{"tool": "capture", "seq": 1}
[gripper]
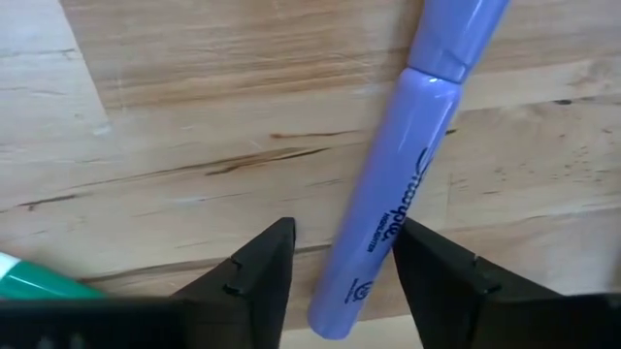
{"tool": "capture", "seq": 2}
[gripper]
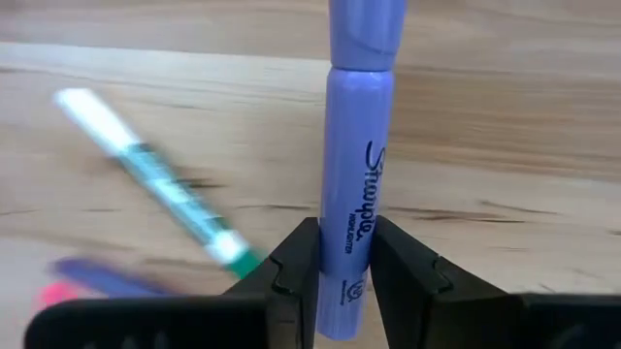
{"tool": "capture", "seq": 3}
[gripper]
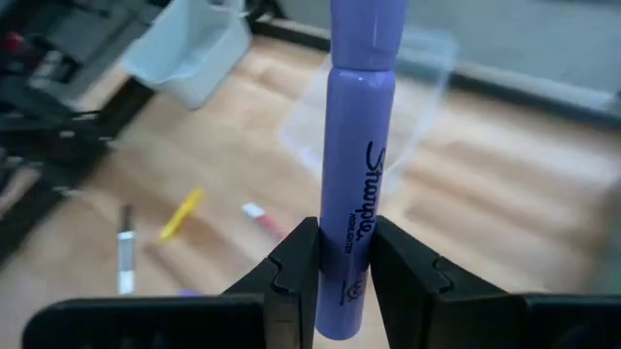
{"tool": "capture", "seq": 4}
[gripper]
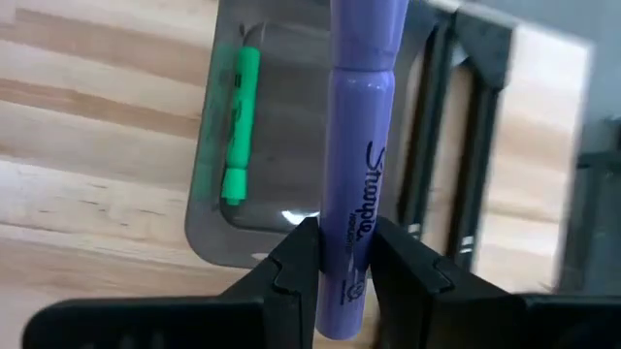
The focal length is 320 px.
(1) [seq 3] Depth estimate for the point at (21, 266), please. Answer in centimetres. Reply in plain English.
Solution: From where the picture was taken, the point at (21, 266) is about 49.7 centimetres away.
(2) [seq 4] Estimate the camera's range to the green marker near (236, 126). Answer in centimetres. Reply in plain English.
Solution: The range from the camera to the green marker near (236, 126) is 24.8 centimetres.
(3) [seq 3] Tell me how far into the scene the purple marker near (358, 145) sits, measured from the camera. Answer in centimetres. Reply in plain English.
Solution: The estimated depth of the purple marker near (358, 145) from the camera is 7.7 centimetres.
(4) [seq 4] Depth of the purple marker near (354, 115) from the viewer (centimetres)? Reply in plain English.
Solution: The range from the camera to the purple marker near (354, 115) is 7.6 centimetres.
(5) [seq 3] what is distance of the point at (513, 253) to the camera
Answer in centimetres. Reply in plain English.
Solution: The depth of the point at (513, 253) is 31.0 centimetres.
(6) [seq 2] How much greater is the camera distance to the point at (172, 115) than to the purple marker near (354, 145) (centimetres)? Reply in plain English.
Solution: The distance from the camera to the point at (172, 115) exceeds that to the purple marker near (354, 145) by 4.7 centimetres.
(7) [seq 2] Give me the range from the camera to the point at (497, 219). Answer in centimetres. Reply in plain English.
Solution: The camera depth at the point at (497, 219) is 11.6 centimetres.
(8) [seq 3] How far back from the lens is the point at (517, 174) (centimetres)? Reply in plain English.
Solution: The camera depth at the point at (517, 174) is 34.2 centimetres.
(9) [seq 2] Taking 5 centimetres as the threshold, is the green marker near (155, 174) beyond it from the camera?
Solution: yes
